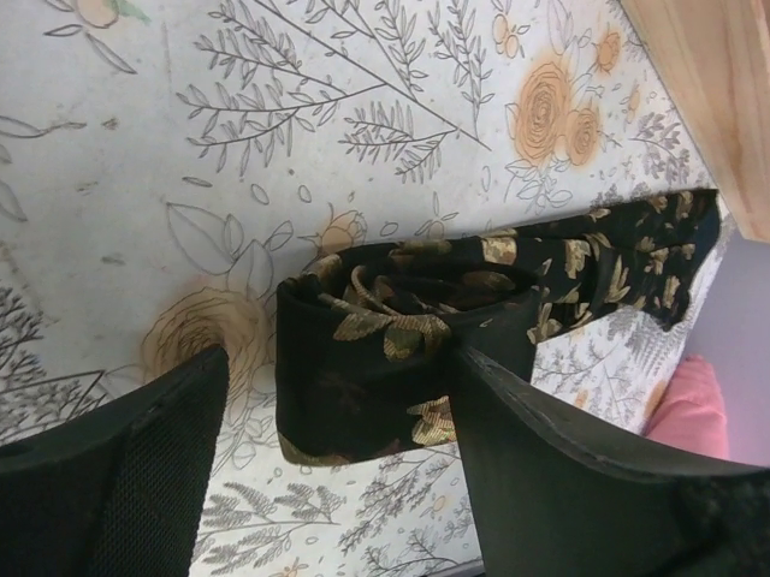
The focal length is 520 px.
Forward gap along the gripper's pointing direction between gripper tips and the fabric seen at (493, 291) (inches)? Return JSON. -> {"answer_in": 1.0}
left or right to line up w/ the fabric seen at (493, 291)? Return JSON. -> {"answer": "right"}
